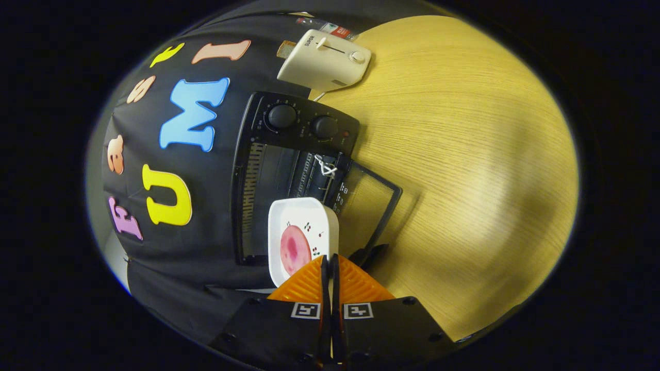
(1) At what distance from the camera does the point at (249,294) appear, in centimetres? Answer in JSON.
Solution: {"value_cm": 66}
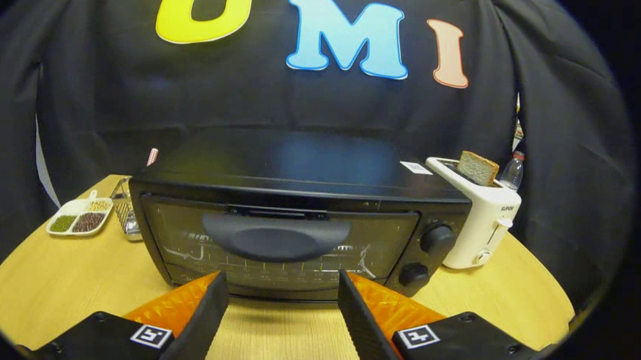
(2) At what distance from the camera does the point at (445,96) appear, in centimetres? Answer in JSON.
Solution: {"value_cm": 73}
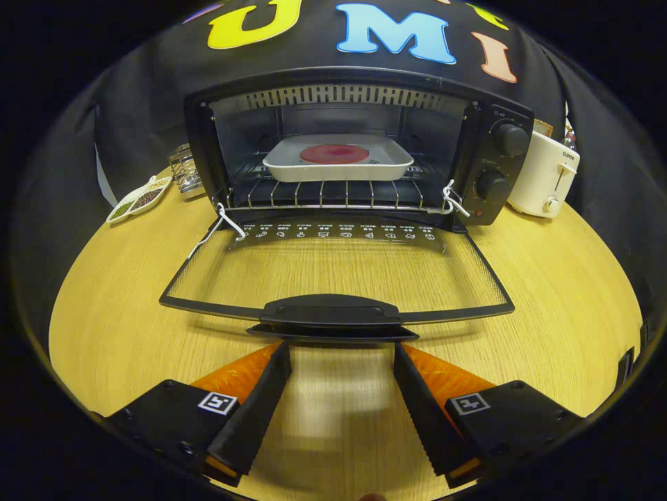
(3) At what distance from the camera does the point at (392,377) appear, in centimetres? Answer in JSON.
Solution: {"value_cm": 13}
